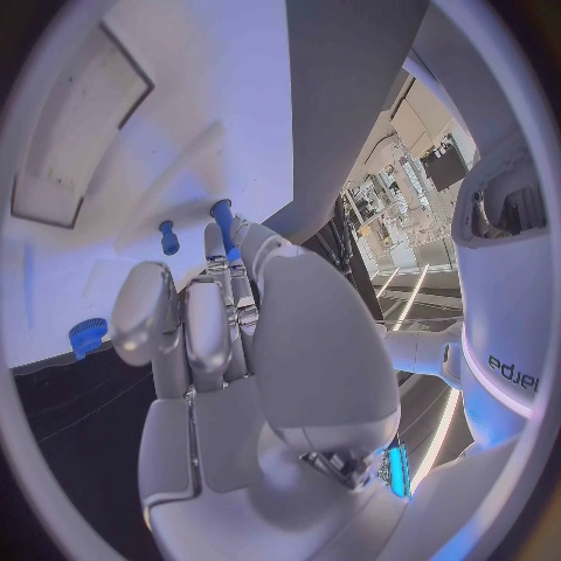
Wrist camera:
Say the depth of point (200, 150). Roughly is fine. 79 millimetres.
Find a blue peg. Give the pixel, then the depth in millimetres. (223, 223), 124 millimetres
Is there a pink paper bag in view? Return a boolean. False
